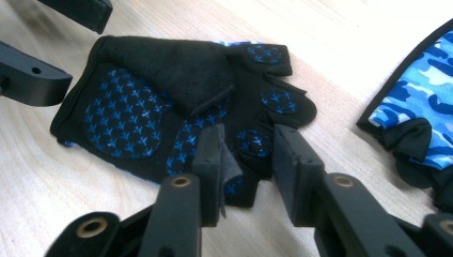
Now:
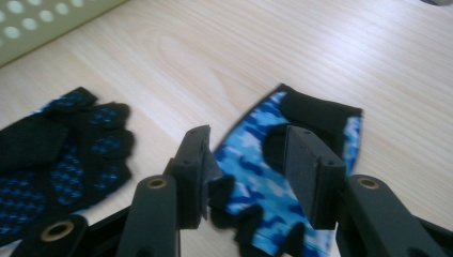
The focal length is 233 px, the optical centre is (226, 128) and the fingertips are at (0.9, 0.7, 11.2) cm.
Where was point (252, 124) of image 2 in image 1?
[438, 57]
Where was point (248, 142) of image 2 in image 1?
[438, 79]
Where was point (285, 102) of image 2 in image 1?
out of view
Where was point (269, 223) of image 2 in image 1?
out of view
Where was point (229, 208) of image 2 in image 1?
[433, 161]
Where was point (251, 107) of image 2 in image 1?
[432, 37]
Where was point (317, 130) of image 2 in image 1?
out of view
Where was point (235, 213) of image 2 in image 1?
[443, 167]
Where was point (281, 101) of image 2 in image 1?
out of view
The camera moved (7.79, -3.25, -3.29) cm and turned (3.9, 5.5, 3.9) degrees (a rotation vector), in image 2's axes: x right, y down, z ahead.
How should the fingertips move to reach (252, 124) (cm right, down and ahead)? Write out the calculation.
Same point in image 1: (438, 57)
Lens distortion: small
Corrected for the turn = (438, 57) rotated by (-3.9, -5.5, -3.9) degrees = (393, 66)
Shift in x = 393 - 252 = 141 px
Pixels from centre = 393 - 226 = 167 px
Depth = (focal length × move right - pixels from centre × move ahead) / shift = (233 × 7.79 - 167 × (-3.29)) / 141 = (1815.07 - (-549.43)) / 141 = 2364.5 / 141 = 16.8 cm
Right of the camera = (x - centre x) × depth / focal length = (252 - 226) × 16.8 / 233 = 1.9 cm
Down from the camera = (y - centre y) × depth / focal length = (124 - 128) × 16.8 / 233 = -0.3 cm
Offset = (right, down, depth) - fingertips = (1.9, -0.3, 16.8) - (0.9, 0.7, 11.2) = (1.0, -1.0, 5.6) cm
Between the fingers? no
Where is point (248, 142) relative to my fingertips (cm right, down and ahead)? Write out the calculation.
Same point in image 1: (438, 79)
Lens distortion: small
Corrected for the turn = (438, 79) rotated by (-3.9, -5.5, -3.9) degrees = (395, 86)
Shift in x = 395 - 248 = 147 px
Pixels from centre = 395 - 226 = 169 px
Depth = (focal length × move right - pixels from centre × move ahead) / shift = (233 × 7.79 - 169 × (-3.29)) / 147 = (1815.07 - (-556.01)) / 147 = 2371.08 / 147 = 16.1 cm
Right of the camera = (x - centre x) × depth / focal length = (248 - 226) × 16.1 / 233 = 1.5 cm
Down from the camera = (y - centre y) × depth / focal length = (142 - 128) × 16.1 / 233 = 1.0 cm
Offset = (right, down, depth) - fingertips = (1.5, 1.0, 16.1) - (0.9, 0.7, 11.2) = (0.6, 0.3, 4.9) cm
Between the fingers? no
